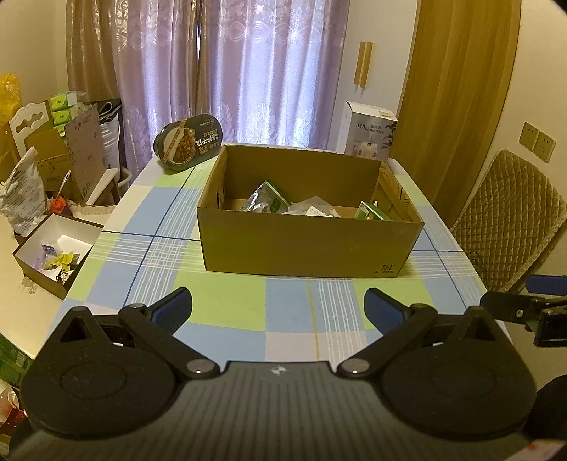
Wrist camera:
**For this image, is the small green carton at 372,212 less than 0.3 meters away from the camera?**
no

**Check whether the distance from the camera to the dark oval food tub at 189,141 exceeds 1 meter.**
no

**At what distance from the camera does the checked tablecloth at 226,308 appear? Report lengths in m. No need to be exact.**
Estimated at 0.37 meters.

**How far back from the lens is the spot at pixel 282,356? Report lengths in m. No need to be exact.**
Estimated at 0.31 meters.

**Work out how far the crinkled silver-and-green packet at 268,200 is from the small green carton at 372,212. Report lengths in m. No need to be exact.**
Roughly 0.20 meters.

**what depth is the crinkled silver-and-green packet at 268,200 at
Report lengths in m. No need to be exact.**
0.50 meters or so.

